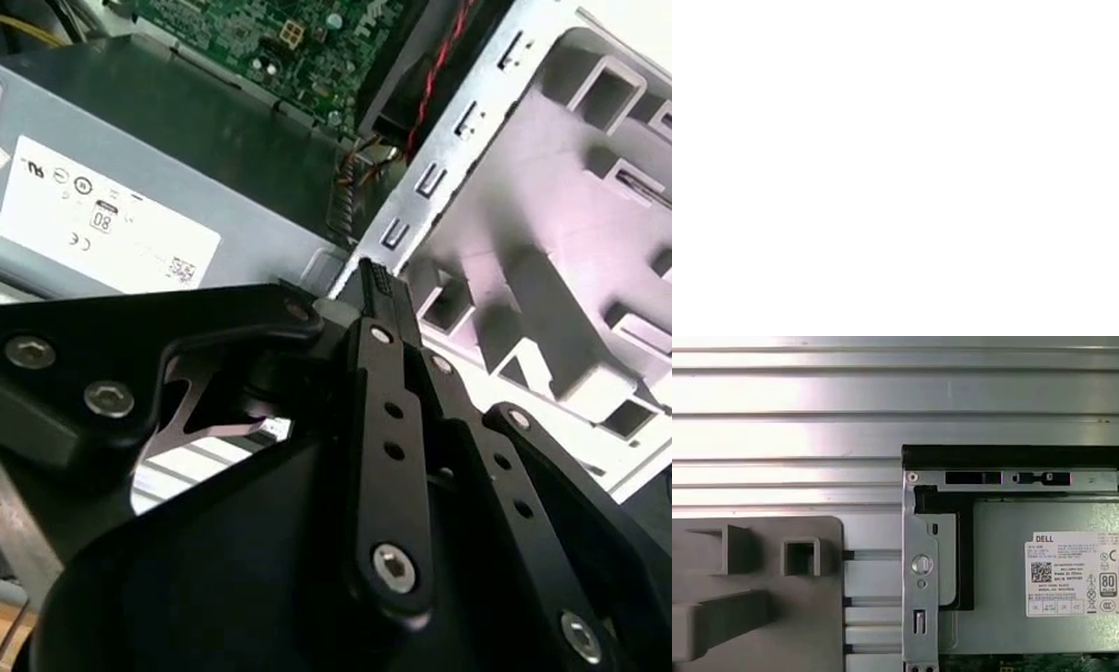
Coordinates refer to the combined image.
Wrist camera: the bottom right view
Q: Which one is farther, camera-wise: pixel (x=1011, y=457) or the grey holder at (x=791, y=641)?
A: The grey holder at (x=791, y=641).
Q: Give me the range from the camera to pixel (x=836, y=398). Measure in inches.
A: 15.5 in.
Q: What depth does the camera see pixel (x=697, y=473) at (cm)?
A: 39.1 cm.
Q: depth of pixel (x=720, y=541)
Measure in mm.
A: 375 mm.
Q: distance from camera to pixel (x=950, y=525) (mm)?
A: 206 mm.
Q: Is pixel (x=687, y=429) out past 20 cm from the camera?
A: Yes.
